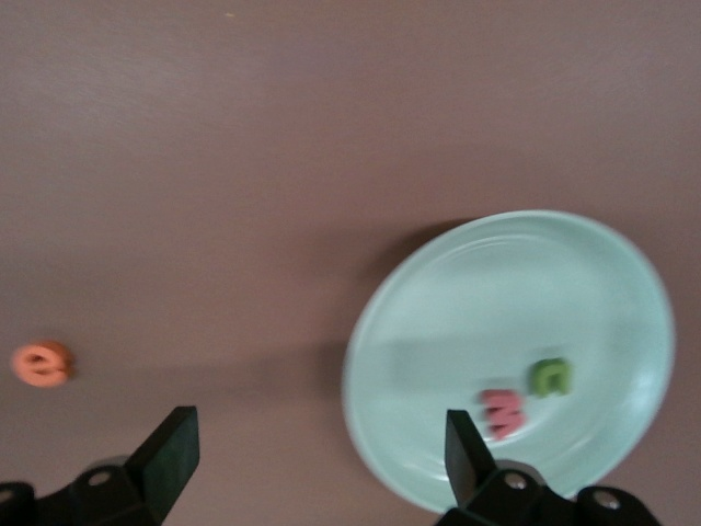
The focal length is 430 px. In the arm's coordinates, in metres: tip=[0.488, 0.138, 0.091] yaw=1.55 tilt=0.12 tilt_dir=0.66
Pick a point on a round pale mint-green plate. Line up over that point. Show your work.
Round pale mint-green plate: at (512, 290)
Going straight down, the gripper lands at: (321, 330)
Offset right in the image ~ 0.116 m
Offset up in the image ~ 0.022 m
Image right, in the arm's axes = (cos(yaw), sin(yaw)) = (cos(1.55), sin(1.55)) = (0.021, 1.000)
Image up, in the arm's axes = (-sin(yaw), cos(yaw)) = (-1.000, 0.021)
Move = offset right * image right + offset up * image up = 0.116 * (0.021, 1.000) + 0.022 * (-1.000, 0.021) = (-0.020, 0.116) m
Target = tip + move = (0.488, 0.138) + (-0.020, 0.116) = (0.468, 0.254) m
Distance to move = sqrt((-0.020)**2 + 0.116**2) = 0.118 m
Lined up already (within 0.02 m)? 0.118 >= 0.02, so no
